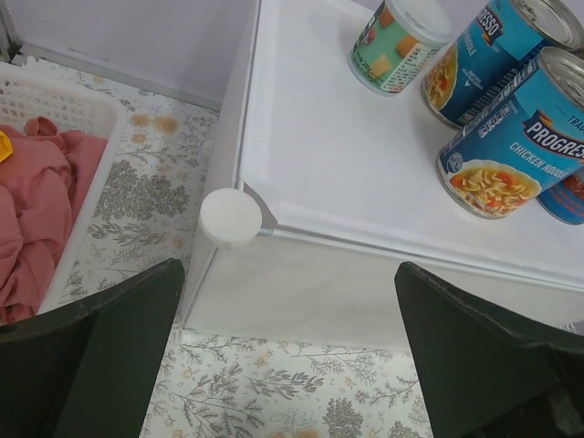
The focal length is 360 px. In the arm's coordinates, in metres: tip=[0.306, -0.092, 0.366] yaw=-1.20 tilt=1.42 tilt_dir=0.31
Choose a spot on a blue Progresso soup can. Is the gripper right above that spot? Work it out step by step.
Blue Progresso soup can: at (522, 145)
Going straight down, the gripper lands at: (184, 375)
Offset right in the picture: about 0.173 m
Offset up in the picture: about 0.115 m
Picture right, in the arm's axes = (cos(yaw), sin(yaw)) = (cos(-1.20), sin(-1.20)) = (0.362, -0.932)
Picture up, in the arm's axes = (-sin(yaw), cos(yaw)) = (0.932, 0.362)
Move = offset right * picture right + offset up * picture up = 0.173 * (0.362, -0.932) + 0.115 * (0.932, 0.362) = (0.170, -0.120) m
Goal = tip + move = (0.306, -0.092) + (0.170, -0.120) = (0.476, -0.212) m
Distance to move = sqrt(0.170^2 + (-0.120)^2) = 0.208 m
Lined up (within 0.02 m)? 0.208 >= 0.02, so no
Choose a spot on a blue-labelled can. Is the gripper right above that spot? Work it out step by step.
Blue-labelled can: at (562, 200)
Going straight down, the gripper lands at: (184, 375)
Offset right in the picture: about 0.292 m
Offset up in the picture: about 0.128 m
Picture right, in the arm's axes = (cos(yaw), sin(yaw)) = (cos(-1.20), sin(-1.20)) = (0.362, -0.932)
Picture up, in the arm's axes = (-sin(yaw), cos(yaw)) = (0.932, 0.362)
Move = offset right * picture right + offset up * picture up = 0.292 * (0.362, -0.932) + 0.128 * (0.932, 0.362) = (0.225, -0.226) m
Goal = tip + move = (0.306, -0.092) + (0.225, -0.226) = (0.531, -0.318) m
Distance to move = sqrt(0.225^2 + (-0.226)^2) = 0.319 m
Lined up (within 0.02 m)? 0.319 >= 0.02, so no
